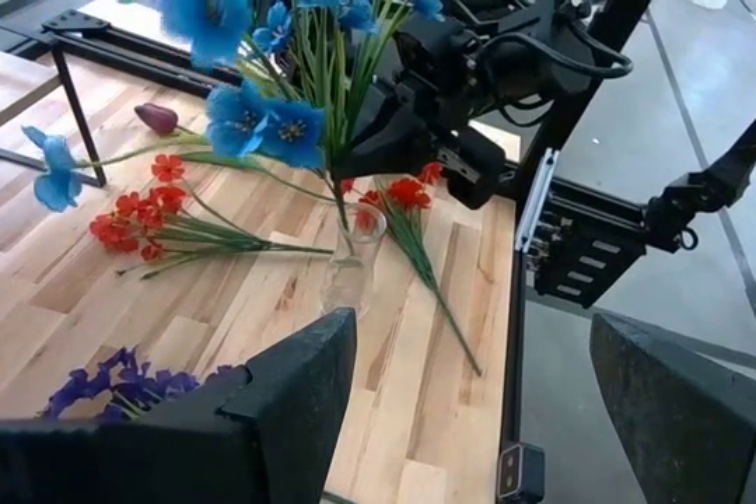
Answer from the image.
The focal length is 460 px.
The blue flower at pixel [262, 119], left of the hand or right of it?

left

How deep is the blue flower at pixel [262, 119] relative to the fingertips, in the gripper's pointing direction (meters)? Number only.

0.165

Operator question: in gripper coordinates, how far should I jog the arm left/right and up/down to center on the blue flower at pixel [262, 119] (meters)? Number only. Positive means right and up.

(-0.110, 0.041)

